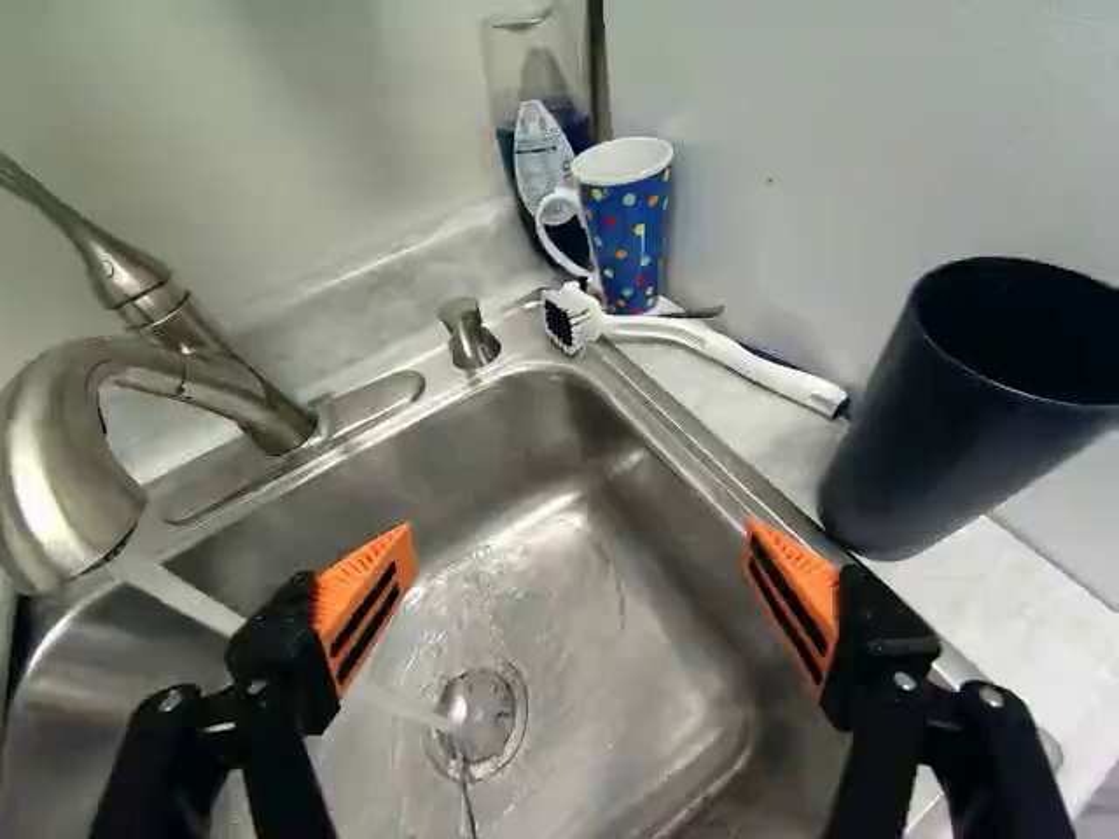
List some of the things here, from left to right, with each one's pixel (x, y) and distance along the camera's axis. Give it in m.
metal faucet: [130, 282]; 0.267 m
metal faucet: [471, 345]; 0.429 m
metal sink drain: [490, 705]; 0.443 m
dish soap bottle: [537, 90]; 0.363 m
white scrub brush: [574, 318]; 0.393 m
stainless steel sink: [577, 530]; 0.526 m
blue polka dot mug: [621, 196]; 0.344 m
black cup: [992, 373]; 0.208 m

